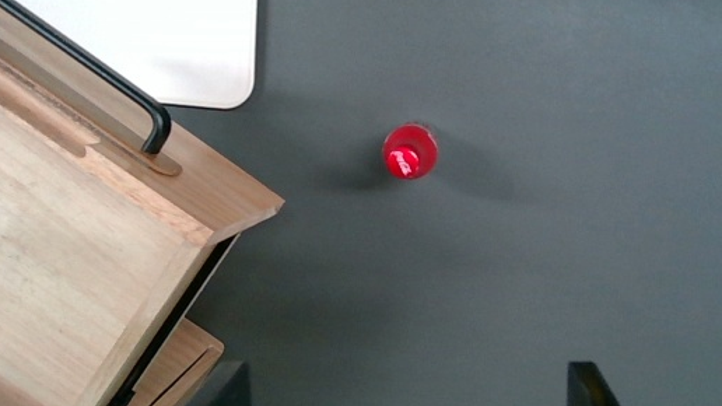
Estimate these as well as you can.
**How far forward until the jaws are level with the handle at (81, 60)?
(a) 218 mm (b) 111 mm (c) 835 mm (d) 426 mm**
(a)

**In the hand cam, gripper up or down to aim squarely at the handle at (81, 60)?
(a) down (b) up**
(b)

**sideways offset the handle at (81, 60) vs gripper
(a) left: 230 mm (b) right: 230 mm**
(a)

